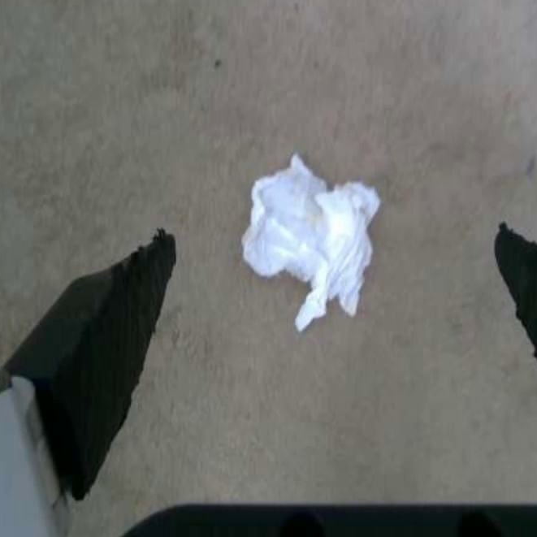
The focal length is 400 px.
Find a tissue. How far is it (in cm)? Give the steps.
Pixel: (312, 235)
Edges: (245, 232), (370, 257)
Size in pixels = √((370 − 245)² + (257 − 232)²) = 127 px
Real size ≈ 10.2 cm
Depth = focal length × real size ÷ size in pixels = 400 × 10.2 ÷ 127 = 32.1 cm
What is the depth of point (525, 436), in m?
0.30
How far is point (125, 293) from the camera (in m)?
0.09
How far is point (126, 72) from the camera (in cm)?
37.4
